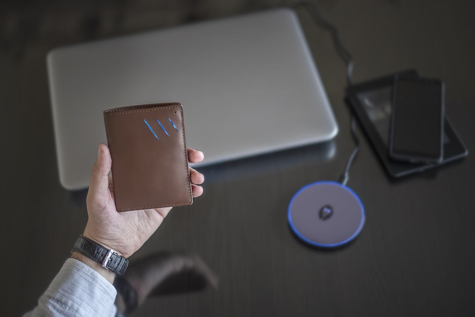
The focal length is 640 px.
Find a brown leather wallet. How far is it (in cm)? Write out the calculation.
Pixel: (148, 156)
Edges: (141, 105), (156, 207)
Apparent span = sqrt((156 - 141)^2 + (207 - 105)^2) = 103 px
Real span ≈ 11.5 cm
Depth = focal length * real span / apparent span = 640 * 11.5 / 103 = 71.5 cm
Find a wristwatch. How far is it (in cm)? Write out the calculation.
Pixel: (101, 255)
Edges: (76, 241), (126, 268)
Apparent span = sqrt((126 - 76)^2 + (268 - 241)^2) = 57 px
Real span ≈ 6.6 cm
Depth = focal length * real span / apparent span = 640 * 6.6 / 57 = 74.1 cm
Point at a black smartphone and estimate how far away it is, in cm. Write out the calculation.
Pixel: (417, 120)
Edges: (416, 161), (417, 77)
Apparent span = sqrt((417 - 416)^2 + (161 - 77)^2) = 84 px
Real span ≈ 10.9 cm
Depth = focal length * real span / apparent span = 640 * 10.9 / 84 = 83.0 cm
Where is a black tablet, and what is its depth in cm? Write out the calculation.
Pixel: (380, 124)
Edges: (349, 86), (440, 164)
Apparent span = sqrt((440 - 349)^2 + (164 - 86)^2) = 120 px
Real span ≈ 15.9 cm
Depth = focal length * real span / apparent span = 640 * 15.9 / 120 = 84.8 cm
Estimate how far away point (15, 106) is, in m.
0.93
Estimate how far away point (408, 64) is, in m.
0.92
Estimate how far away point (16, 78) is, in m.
0.96
